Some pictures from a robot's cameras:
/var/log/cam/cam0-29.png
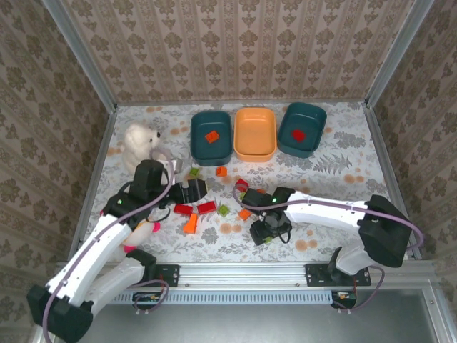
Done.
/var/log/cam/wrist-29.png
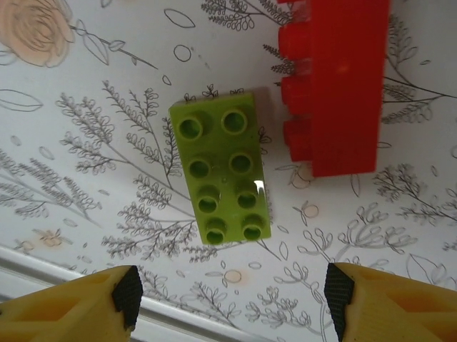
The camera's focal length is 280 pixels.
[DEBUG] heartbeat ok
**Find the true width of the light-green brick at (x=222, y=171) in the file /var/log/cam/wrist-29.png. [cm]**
3.0cm

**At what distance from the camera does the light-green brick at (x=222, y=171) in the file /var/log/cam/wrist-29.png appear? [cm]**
10.9cm

